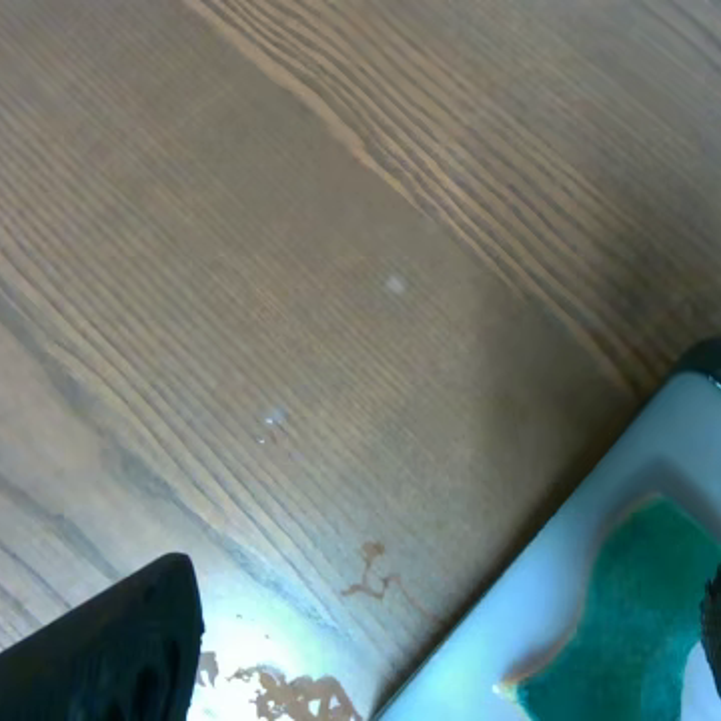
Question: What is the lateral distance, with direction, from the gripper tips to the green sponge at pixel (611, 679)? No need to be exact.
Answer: Right: 3 inches

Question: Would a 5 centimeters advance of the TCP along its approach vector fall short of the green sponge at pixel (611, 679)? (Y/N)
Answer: Y

